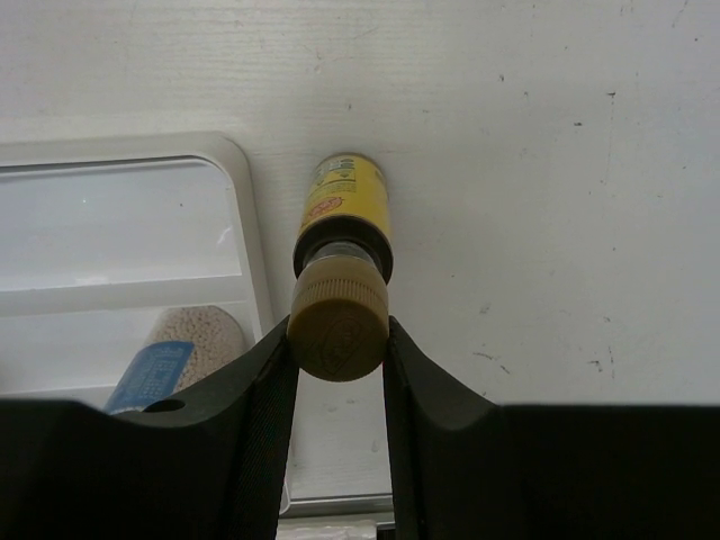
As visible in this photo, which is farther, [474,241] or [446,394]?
[474,241]

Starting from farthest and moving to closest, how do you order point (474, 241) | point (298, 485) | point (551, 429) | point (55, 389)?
point (298, 485), point (55, 389), point (474, 241), point (551, 429)

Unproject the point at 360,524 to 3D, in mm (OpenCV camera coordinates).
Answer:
(0, 221, 389)

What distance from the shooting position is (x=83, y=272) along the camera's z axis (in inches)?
10.33

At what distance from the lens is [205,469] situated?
0.069 meters

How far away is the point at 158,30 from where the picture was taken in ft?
0.700

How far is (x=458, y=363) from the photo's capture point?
31.6cm

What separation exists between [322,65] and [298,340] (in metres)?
0.158

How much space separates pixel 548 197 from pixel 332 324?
19.1 centimetres

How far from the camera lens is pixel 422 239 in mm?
270

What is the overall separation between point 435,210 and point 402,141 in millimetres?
46

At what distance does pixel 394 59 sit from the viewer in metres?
0.224

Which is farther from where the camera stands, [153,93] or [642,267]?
[642,267]

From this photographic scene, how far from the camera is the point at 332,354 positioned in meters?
0.131

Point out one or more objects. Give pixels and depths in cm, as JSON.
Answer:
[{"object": "slim amber condiment bottle", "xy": [344, 208], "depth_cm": 16.7}, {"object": "white tray", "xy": [135, 225], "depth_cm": 25.1}]

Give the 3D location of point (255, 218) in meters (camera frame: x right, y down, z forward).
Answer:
(-0.060, -0.033, 0.253)

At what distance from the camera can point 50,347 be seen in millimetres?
286
